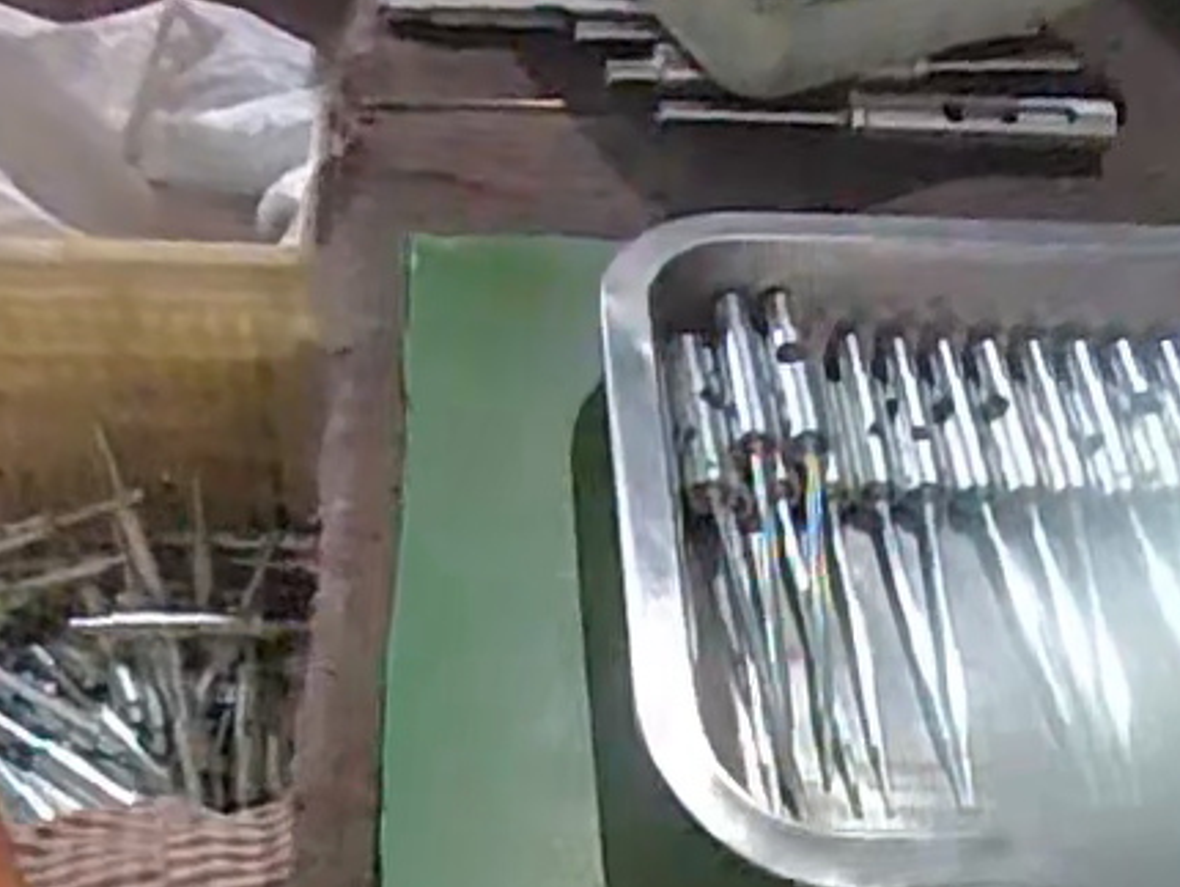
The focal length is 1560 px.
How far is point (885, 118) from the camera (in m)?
0.483
